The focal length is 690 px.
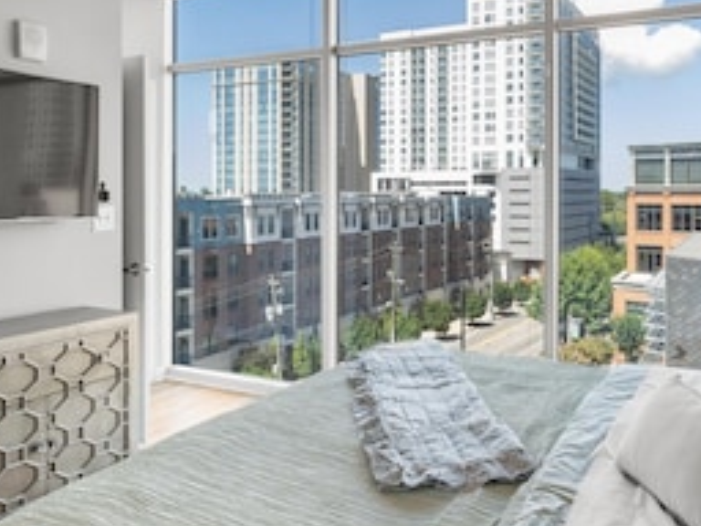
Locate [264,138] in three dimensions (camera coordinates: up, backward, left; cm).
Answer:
(83, -450, 55)

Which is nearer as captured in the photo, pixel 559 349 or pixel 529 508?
pixel 529 508

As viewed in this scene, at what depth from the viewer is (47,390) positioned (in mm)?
2790

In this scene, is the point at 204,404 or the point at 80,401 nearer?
the point at 80,401

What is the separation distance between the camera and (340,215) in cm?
432

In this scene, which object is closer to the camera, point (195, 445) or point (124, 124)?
point (195, 445)

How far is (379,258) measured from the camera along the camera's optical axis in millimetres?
4307

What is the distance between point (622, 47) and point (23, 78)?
2767mm

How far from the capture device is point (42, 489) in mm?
2818

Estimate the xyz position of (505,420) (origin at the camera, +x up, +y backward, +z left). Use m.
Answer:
(-0.41, -1.85, -0.42)

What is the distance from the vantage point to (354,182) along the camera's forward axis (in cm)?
428

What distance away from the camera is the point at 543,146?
3.56 metres

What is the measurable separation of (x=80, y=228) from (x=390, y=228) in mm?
1778

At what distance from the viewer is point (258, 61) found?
4.39 metres

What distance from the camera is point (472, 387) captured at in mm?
2005

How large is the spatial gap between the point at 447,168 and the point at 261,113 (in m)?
1.33

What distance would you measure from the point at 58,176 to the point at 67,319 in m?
0.62

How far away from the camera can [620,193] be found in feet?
11.1

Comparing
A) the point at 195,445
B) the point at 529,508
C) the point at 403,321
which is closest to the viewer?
the point at 529,508

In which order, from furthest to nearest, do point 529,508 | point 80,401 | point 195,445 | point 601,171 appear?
point 601,171, point 80,401, point 195,445, point 529,508

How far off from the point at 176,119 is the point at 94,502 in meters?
3.76

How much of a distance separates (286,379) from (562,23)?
2756 millimetres
